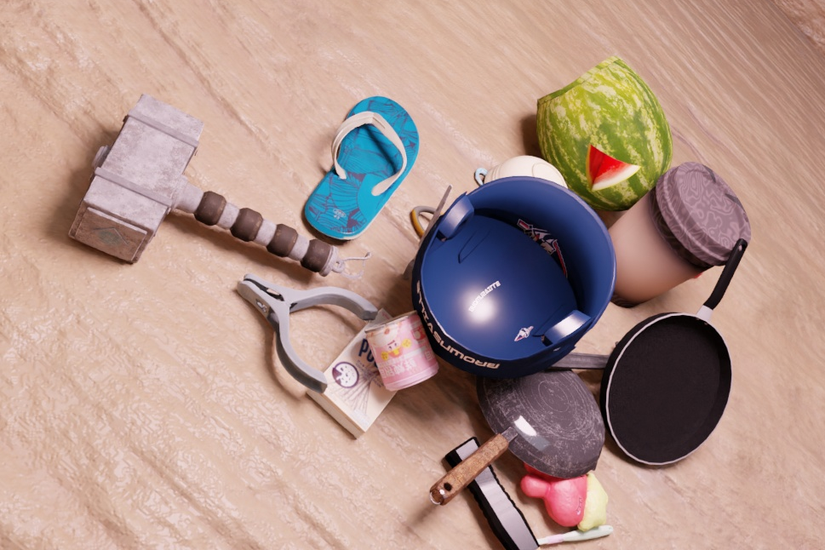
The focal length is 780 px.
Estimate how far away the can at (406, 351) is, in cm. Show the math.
Edge pixels: (391, 319), (416, 385)
True span ≈ 8.2 cm
Span in pixels = √((416 − 391)² + (385 − 319)²) = 71 px
Depth = focal length × true span / span in pixels = 780 × 8.2 / 71 = 90.1 cm
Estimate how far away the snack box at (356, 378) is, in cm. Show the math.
Edge pixels: (364, 330), (307, 394)
True span ≈ 10.3 cm
Span in pixels = √((364 − 307)² + (394 − 330)²) = 86 px
Depth = focal length × true span / span in pixels = 780 × 10.3 / 86 = 93.4 cm
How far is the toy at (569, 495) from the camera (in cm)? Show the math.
Edge pixels: (521, 490), (608, 500)
True span ≈ 11.3 cm
Span in pixels = √((608 − 521)² + (500 − 490)²) = 88 px
Depth = focal length × true span / span in pixels = 780 × 11.3 / 88 = 100.2 cm
